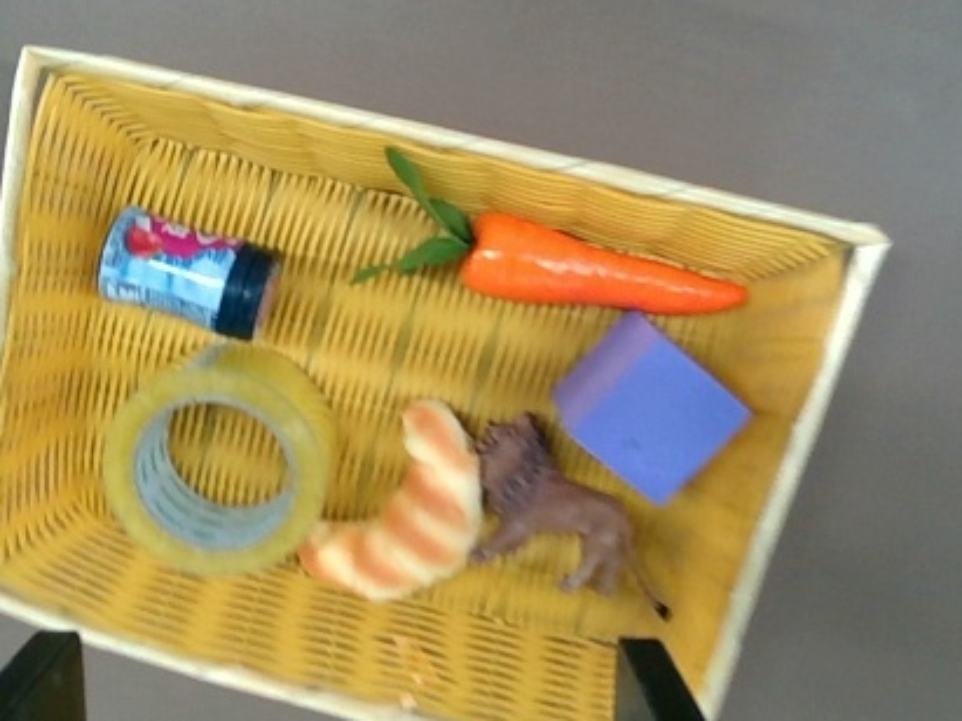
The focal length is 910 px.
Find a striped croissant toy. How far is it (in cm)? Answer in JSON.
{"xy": [415, 546], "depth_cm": 46.2}
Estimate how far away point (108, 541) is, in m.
0.50
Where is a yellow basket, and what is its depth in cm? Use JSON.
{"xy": [492, 658], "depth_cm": 48.6}
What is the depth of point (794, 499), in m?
0.48
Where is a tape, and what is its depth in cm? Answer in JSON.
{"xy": [195, 534], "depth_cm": 46.3}
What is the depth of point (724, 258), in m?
0.44
